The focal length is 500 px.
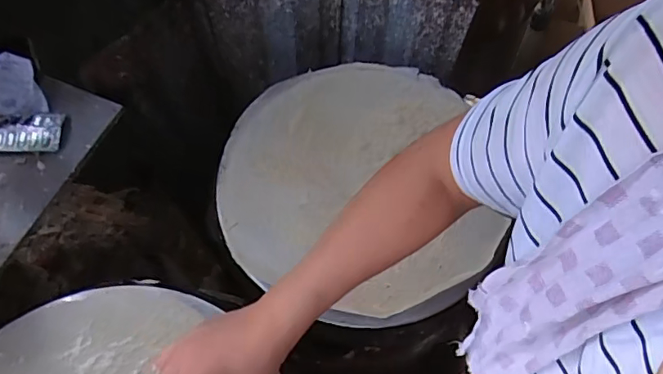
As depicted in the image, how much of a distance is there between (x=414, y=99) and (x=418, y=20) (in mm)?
195

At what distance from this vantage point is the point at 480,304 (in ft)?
1.03

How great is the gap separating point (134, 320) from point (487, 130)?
398mm

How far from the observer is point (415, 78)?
2.334ft

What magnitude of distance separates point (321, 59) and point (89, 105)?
0.41 m

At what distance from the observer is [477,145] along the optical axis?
13.27 inches

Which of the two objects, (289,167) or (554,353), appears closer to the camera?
(554,353)

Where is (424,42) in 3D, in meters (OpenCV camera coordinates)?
(0.159, -0.243, 0.842)

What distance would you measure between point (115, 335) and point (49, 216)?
1.159ft

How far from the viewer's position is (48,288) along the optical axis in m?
0.73

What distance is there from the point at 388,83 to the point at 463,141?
37.9cm

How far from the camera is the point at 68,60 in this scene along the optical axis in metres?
1.05

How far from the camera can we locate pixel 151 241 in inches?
33.90

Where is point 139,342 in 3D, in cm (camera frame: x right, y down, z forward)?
(-18.9, 15.4, 50.6)

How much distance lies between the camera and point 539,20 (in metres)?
1.20

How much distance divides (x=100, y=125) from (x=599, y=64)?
22.81 inches

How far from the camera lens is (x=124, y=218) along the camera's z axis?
83.6cm

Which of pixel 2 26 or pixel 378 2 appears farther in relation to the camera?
pixel 2 26

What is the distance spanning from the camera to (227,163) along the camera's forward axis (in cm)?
65.9

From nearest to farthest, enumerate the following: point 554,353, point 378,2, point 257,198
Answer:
1. point 554,353
2. point 257,198
3. point 378,2

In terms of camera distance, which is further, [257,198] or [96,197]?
[96,197]

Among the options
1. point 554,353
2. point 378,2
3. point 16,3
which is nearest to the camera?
point 554,353

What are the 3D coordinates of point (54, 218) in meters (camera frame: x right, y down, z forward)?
(-0.413, 0.048, 0.779)
